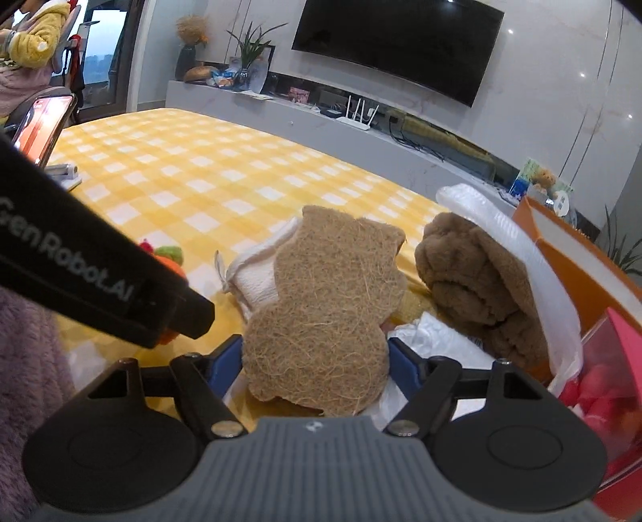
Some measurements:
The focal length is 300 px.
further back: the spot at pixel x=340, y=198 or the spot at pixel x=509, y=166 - the spot at pixel x=509, y=166
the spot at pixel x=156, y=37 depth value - 168.3 centimetres
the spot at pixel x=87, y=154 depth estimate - 33.3 centimetres
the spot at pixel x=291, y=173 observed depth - 42.2 centimetres
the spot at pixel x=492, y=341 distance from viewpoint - 19.0 centimetres
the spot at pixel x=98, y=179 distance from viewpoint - 28.6 centimetres
